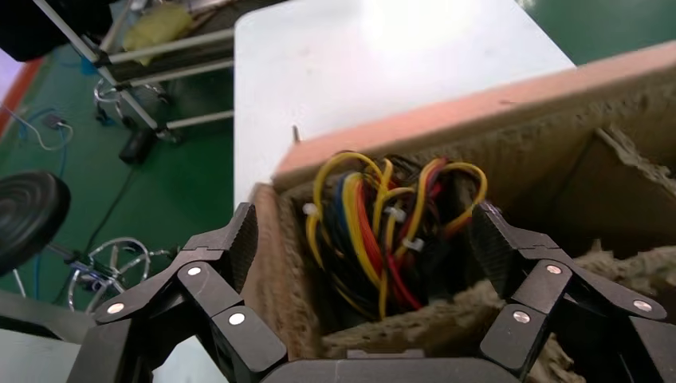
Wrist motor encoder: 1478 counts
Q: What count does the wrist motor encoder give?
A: 1478 counts
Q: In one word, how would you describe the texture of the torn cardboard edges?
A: Rough
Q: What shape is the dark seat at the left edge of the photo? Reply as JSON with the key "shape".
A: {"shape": "round"}
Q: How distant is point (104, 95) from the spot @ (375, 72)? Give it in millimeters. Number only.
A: 2055
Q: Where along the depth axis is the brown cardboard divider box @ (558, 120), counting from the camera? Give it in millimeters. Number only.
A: 184
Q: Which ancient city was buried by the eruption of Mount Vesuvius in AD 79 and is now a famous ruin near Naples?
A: The city was Pompeii.
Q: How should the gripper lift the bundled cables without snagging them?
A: Grip the bundle gently, lift slowly
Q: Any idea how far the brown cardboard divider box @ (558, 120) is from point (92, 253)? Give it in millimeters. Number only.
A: 1765
